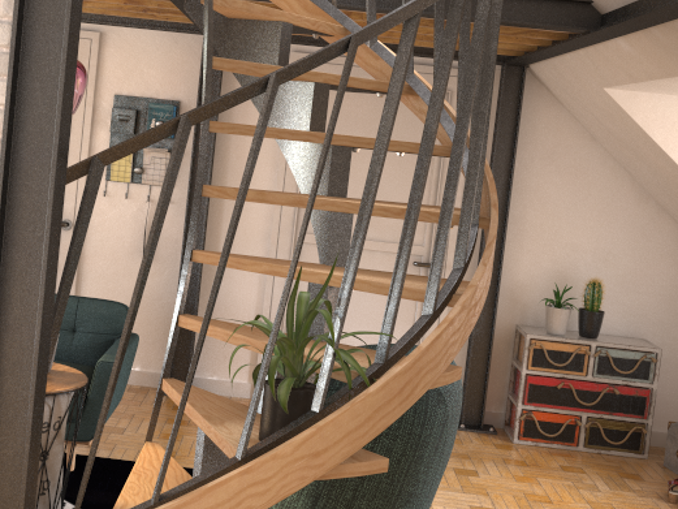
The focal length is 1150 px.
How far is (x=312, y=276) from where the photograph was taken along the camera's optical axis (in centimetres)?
383

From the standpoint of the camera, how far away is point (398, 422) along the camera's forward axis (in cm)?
431

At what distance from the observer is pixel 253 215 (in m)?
7.56

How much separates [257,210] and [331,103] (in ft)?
2.78

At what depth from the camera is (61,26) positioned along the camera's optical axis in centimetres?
272

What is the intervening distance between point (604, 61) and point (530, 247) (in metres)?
2.04

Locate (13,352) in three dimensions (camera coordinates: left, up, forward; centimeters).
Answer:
(80, -24, 280)

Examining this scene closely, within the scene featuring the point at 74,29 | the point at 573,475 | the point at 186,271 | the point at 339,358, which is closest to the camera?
the point at 74,29

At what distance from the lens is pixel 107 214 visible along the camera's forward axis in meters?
7.53

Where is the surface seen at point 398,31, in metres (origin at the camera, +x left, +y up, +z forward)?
(-0.32, 1.20, 6.20)

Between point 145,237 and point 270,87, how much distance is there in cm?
466

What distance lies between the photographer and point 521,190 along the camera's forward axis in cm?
759

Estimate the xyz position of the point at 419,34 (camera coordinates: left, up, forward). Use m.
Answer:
(-0.46, 1.25, 6.57)

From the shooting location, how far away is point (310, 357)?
3.54m

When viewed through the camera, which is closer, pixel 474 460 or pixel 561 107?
pixel 474 460

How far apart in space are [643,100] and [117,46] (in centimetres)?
331

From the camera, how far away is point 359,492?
4321 millimetres

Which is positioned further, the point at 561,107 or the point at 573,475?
the point at 561,107

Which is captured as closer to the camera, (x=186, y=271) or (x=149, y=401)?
(x=186, y=271)

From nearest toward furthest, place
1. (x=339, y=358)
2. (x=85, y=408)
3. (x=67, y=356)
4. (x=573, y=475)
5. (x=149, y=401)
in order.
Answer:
(x=339, y=358) → (x=85, y=408) → (x=67, y=356) → (x=573, y=475) → (x=149, y=401)

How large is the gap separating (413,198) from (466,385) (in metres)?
4.35

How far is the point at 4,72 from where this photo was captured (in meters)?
2.77

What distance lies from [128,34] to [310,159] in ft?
11.4
